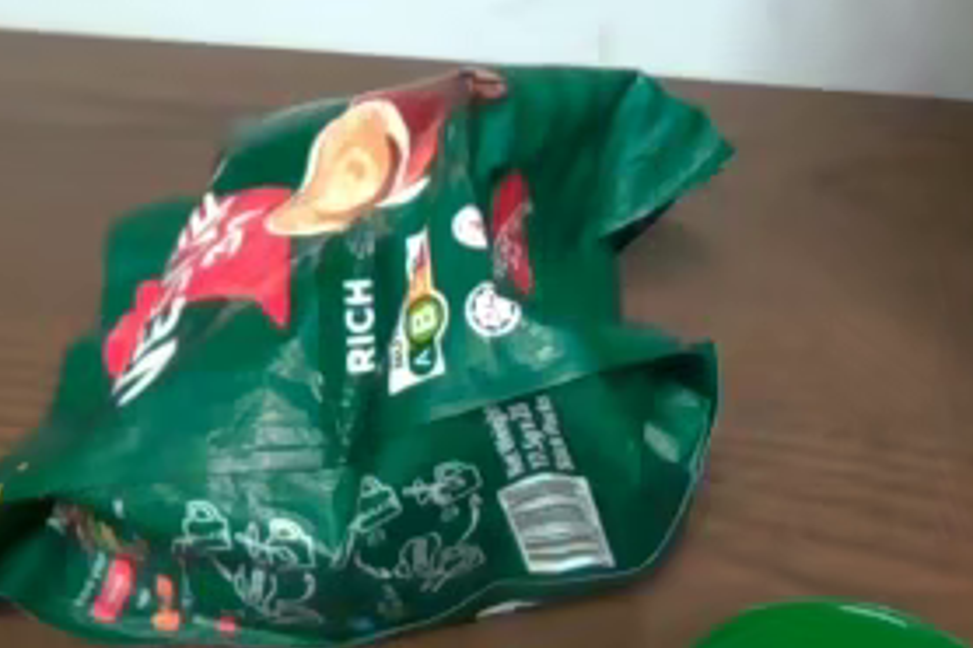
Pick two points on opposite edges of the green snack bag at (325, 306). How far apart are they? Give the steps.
Physical size ≈ 16.2 cm
Edges: (325, 103), (325, 646)
Size in the image = 646 - 103 = 543 px
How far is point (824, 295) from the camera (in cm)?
44.3
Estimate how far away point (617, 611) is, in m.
0.312
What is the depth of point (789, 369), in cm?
40.2
